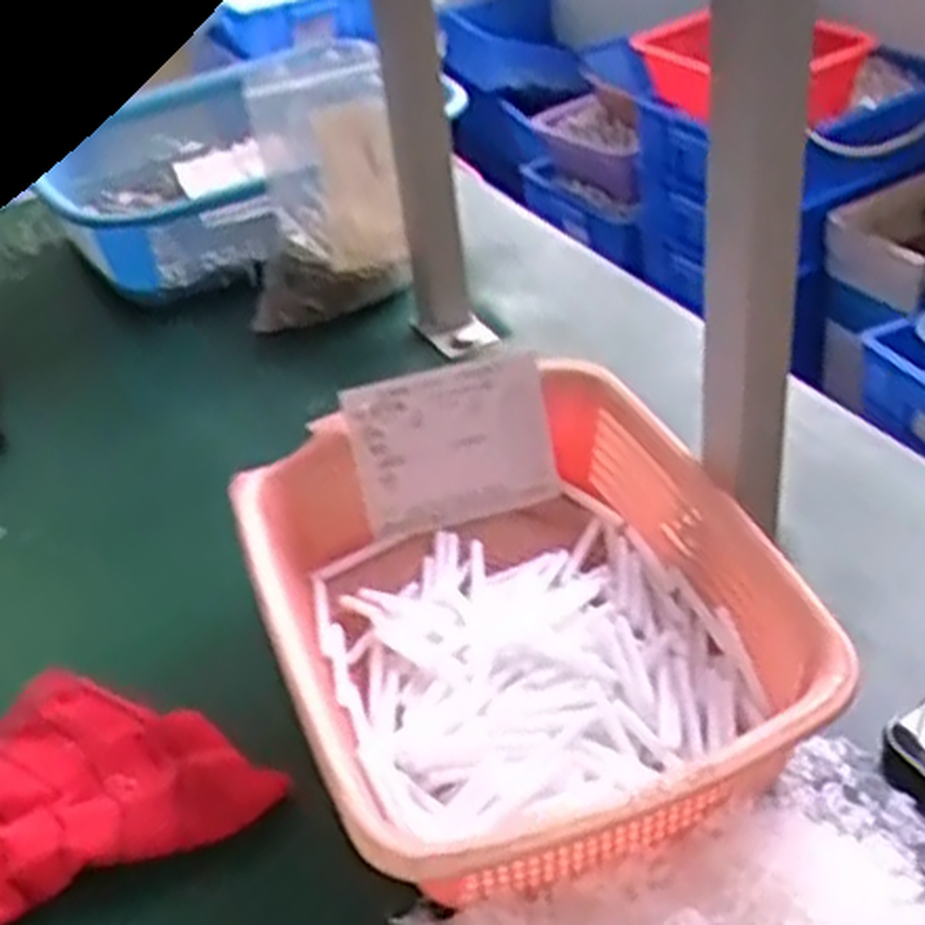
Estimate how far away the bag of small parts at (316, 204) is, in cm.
84.2
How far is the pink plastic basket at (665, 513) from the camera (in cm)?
56.8
